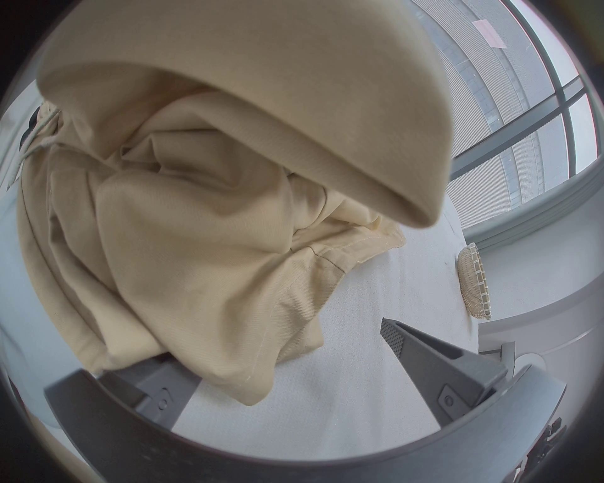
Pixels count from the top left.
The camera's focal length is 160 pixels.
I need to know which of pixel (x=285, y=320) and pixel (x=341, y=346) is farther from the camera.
pixel (x=341, y=346)
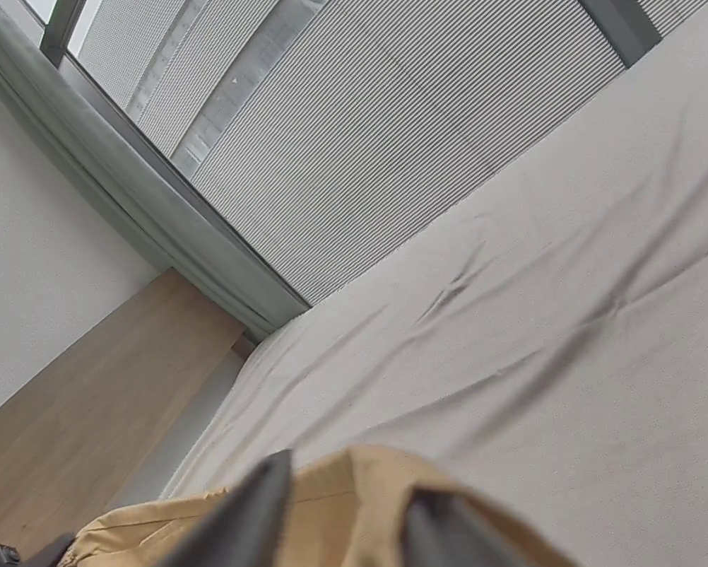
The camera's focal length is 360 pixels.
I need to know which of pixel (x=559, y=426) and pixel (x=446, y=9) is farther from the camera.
pixel (x=446, y=9)
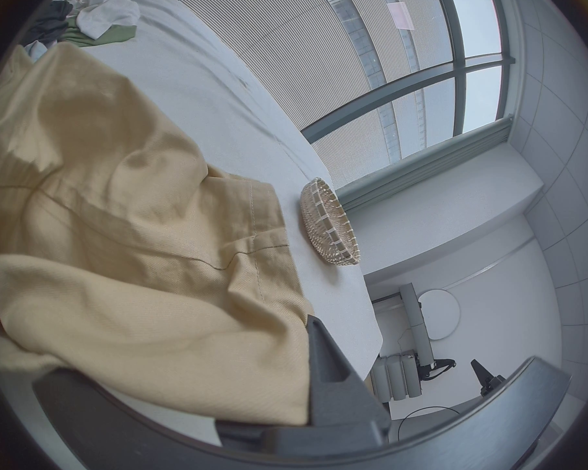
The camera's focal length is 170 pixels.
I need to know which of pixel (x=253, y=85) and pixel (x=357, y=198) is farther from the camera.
pixel (x=357, y=198)
